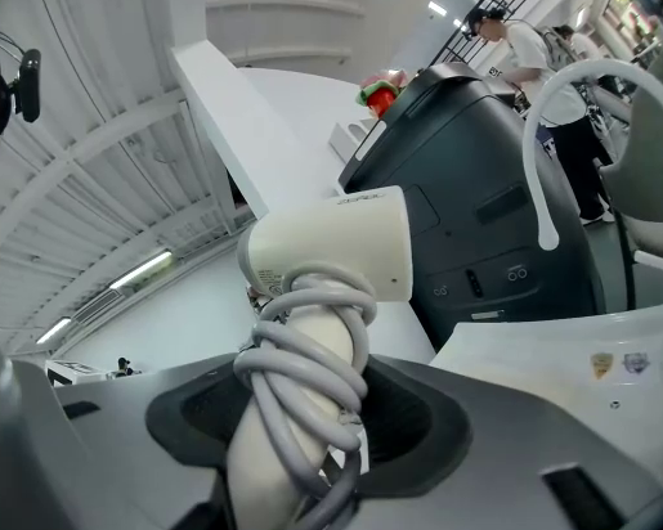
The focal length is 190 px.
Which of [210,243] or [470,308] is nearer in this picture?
[470,308]

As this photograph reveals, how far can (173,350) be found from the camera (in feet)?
9.267

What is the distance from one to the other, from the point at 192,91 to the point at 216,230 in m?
3.324

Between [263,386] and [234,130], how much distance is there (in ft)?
2.556

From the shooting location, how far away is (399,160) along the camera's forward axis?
1.561ft

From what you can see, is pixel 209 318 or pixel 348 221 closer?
pixel 348 221

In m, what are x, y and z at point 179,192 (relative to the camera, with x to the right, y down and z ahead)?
(-2.008, -0.976, 2.034)

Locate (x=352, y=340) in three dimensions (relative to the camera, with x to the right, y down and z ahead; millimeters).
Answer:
(11, 37, 93)

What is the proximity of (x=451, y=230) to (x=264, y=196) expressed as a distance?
0.529 metres

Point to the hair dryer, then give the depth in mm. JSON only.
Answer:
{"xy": [330, 268], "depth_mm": 97}

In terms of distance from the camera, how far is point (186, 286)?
3.236m

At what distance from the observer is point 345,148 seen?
5.960ft

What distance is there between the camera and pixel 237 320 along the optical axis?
350.2 centimetres

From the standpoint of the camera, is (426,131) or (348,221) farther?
(426,131)

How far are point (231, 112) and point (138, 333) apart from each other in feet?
14.322

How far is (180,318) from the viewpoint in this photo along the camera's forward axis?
3044 millimetres

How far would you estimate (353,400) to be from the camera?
0.246 feet

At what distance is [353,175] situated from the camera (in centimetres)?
55.7
